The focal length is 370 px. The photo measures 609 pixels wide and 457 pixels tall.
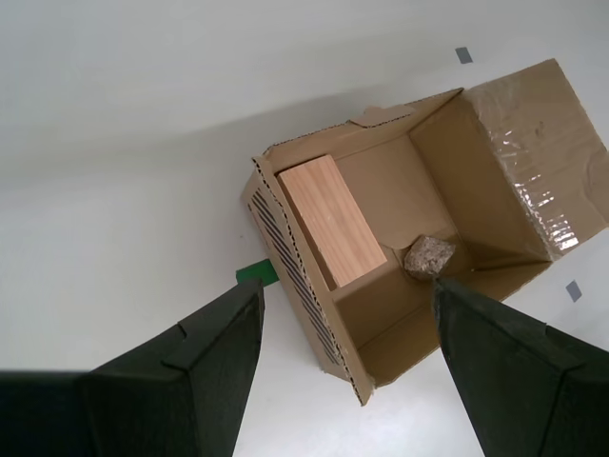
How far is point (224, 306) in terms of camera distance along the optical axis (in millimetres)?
83

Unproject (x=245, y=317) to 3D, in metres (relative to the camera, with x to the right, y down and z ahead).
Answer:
(-0.015, 0.019, 0.084)

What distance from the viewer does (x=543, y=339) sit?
0.068 meters

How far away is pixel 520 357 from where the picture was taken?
0.222 feet

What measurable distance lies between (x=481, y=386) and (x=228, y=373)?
54 mm

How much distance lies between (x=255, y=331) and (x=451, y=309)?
49 mm

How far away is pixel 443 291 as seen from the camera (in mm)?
98

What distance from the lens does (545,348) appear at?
6.4 cm

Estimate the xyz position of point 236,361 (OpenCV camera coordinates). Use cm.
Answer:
(-1.6, 2.7, 7.9)

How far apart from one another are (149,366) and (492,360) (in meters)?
0.065

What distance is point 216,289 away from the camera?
0.355 m

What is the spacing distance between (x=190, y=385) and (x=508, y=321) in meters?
0.061

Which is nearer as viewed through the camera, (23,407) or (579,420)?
(23,407)

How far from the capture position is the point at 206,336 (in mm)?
68

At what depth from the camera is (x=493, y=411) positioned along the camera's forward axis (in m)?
0.076

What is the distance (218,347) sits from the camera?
0.068 m

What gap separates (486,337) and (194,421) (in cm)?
5.9

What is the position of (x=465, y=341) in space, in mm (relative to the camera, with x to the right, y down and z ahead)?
(35, 25, 86)
